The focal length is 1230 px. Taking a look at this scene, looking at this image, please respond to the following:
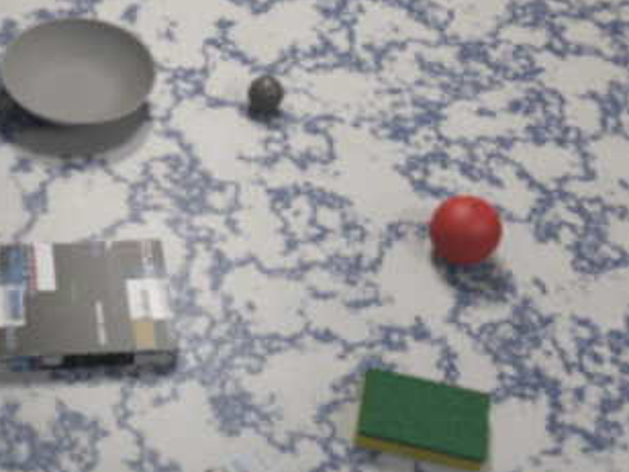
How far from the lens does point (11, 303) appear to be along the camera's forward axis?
1.10m

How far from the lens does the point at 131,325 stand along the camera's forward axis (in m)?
1.11

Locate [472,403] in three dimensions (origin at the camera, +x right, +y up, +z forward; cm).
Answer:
(13.9, -15.0, 112.7)

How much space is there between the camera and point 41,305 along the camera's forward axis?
43.70 inches

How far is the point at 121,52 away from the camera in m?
1.35

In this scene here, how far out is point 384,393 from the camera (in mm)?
1116

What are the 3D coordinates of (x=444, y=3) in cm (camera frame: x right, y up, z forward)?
(15.3, 28.1, 154.4)

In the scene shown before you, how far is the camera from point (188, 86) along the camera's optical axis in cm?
137.0

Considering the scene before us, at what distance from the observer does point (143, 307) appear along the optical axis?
1131 mm

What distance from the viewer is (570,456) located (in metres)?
1.14

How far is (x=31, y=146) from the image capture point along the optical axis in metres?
1.27

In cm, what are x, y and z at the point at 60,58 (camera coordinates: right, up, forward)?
(-28.2, 19.8, 135.0)
